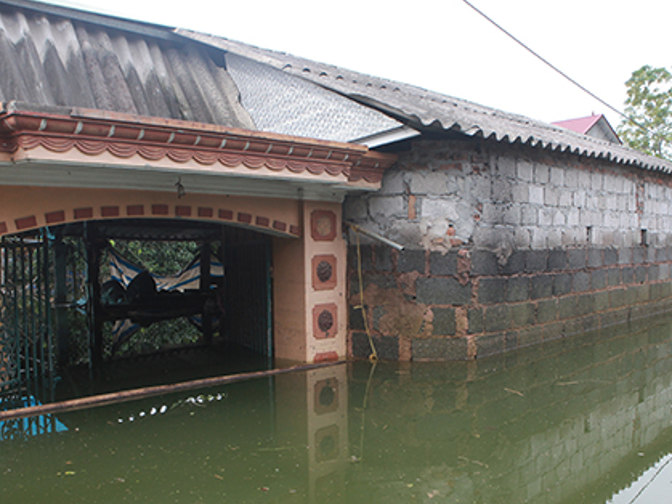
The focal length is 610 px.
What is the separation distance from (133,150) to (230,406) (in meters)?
2.25

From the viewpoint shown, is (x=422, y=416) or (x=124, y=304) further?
(x=124, y=304)

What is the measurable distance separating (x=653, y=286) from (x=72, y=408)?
32.2ft

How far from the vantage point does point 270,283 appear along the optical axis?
734cm

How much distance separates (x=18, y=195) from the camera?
508 centimetres

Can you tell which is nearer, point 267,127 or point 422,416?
point 422,416

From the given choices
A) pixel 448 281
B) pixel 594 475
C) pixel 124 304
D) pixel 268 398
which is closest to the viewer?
pixel 594 475

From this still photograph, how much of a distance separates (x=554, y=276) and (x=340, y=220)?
304 centimetres

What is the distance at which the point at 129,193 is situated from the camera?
5.62 m

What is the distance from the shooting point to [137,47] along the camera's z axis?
22.4 feet

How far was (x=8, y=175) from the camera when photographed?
489cm

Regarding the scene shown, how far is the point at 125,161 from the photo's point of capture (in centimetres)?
473

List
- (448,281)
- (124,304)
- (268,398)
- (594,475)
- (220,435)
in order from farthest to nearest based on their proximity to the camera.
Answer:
(124,304)
(448,281)
(268,398)
(220,435)
(594,475)

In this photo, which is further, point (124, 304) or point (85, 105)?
point (124, 304)

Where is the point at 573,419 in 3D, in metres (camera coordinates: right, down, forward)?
(1.88, 1.33, 4.79)

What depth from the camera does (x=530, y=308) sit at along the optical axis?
763 cm

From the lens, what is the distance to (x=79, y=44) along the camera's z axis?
6.31m

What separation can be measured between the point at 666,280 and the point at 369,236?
7.38 metres

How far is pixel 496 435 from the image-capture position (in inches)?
174

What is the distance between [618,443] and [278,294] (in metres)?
4.17

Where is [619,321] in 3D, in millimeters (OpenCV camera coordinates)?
(4498, 1109, 9670)

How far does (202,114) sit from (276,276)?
2039 mm

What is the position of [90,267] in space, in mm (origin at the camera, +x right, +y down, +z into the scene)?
(-3090, 196, 7747)
